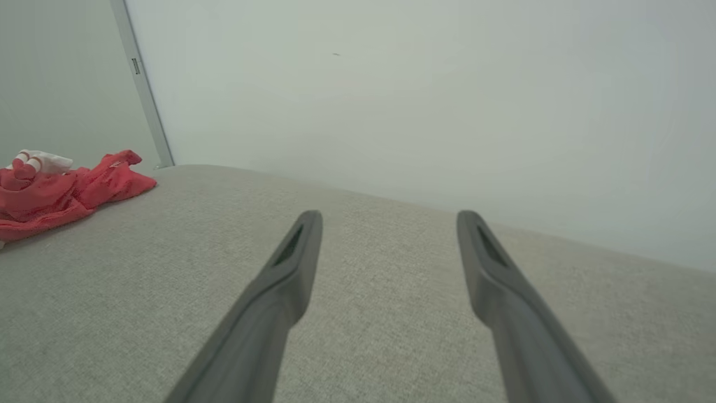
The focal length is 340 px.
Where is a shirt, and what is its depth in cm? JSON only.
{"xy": [31, 197], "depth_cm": 34.5}
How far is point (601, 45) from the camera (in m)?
0.39
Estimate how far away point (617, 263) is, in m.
0.30
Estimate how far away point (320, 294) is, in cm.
25.6
